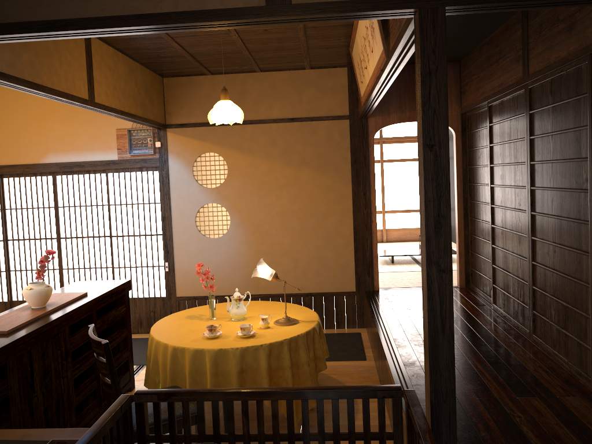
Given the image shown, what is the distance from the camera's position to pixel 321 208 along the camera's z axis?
235 inches

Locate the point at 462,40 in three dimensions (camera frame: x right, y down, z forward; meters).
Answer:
(1.57, -1.58, 4.85)

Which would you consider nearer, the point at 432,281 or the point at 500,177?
the point at 432,281

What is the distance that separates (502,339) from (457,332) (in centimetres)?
38

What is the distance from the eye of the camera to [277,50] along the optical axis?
5.00 m

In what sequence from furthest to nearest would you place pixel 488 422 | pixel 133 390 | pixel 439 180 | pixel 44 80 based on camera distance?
pixel 133 390 → pixel 44 80 → pixel 488 422 → pixel 439 180

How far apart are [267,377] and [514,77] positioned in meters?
3.03

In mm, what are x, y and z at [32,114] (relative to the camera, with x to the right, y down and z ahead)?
(-3143, -1103, 6117)

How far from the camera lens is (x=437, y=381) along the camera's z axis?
2.09m

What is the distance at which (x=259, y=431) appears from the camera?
2.11 metres

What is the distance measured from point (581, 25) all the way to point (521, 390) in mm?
2233

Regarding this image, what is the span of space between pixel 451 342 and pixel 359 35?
2.74 metres

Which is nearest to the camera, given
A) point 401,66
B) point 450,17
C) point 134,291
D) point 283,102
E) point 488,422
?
point 488,422

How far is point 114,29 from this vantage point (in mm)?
2098

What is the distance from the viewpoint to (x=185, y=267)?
6116 millimetres

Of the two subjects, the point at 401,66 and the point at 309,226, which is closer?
the point at 401,66

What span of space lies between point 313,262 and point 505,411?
3.33 m

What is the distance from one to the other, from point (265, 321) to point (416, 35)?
2425 millimetres

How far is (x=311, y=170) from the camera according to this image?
5.96 metres

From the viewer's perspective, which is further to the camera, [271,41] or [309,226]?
[309,226]

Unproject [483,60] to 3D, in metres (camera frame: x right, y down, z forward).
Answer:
(1.81, -1.42, 4.96)

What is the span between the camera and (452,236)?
979 cm

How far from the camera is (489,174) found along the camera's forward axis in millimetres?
4887
